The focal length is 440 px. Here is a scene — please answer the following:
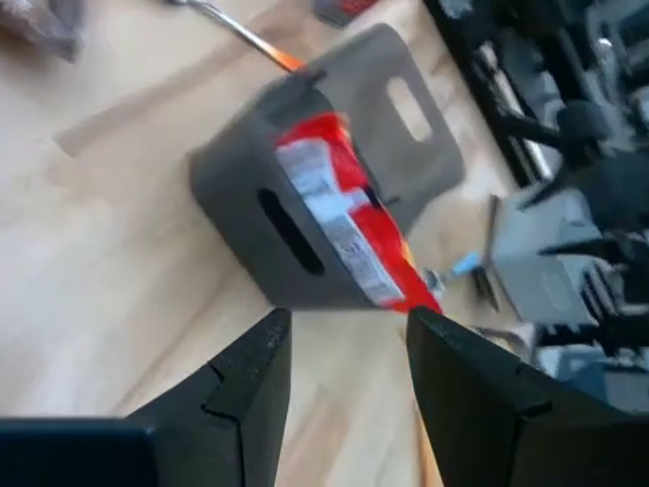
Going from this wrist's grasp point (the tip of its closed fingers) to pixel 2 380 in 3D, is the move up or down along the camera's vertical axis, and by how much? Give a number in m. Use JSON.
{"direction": "down", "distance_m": 0.038}

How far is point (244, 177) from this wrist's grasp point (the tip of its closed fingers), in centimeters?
14.0

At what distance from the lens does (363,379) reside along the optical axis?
1.112ft

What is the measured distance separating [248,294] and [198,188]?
73mm

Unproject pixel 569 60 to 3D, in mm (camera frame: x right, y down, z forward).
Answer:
(543, -406, 981)

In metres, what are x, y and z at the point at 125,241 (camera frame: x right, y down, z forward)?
(-0.107, -0.001, 0.231)

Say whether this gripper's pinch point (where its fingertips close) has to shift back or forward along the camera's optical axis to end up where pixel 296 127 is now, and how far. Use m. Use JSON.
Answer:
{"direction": "forward", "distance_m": 0.088}

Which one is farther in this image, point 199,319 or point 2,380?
point 199,319

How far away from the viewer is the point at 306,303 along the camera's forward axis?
0.271m

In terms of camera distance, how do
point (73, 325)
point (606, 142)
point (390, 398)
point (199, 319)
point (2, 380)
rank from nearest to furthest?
point (2, 380) → point (73, 325) → point (199, 319) → point (390, 398) → point (606, 142)

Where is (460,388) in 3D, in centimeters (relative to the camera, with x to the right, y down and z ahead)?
(2.4, 2.6, 7.8)

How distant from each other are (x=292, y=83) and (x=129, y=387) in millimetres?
177

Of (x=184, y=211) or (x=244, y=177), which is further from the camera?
(x=184, y=211)

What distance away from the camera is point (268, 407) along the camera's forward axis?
75mm

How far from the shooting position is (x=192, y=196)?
26.8 centimetres

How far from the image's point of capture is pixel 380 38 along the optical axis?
0.333 metres

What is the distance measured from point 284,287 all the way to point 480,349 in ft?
0.654

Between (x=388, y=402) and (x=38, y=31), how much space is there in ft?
1.088

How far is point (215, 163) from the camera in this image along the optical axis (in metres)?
0.244

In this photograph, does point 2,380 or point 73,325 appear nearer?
point 2,380

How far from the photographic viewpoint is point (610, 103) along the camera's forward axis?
113.6 centimetres

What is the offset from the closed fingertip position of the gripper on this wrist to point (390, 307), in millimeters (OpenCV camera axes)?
(27, 13, 119)

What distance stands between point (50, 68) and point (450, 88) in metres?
0.503

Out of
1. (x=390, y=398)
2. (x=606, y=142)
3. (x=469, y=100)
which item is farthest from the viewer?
(x=469, y=100)

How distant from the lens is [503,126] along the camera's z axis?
0.666 m

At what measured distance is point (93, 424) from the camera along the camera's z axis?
0.035 meters

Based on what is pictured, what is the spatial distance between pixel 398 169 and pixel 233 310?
212mm
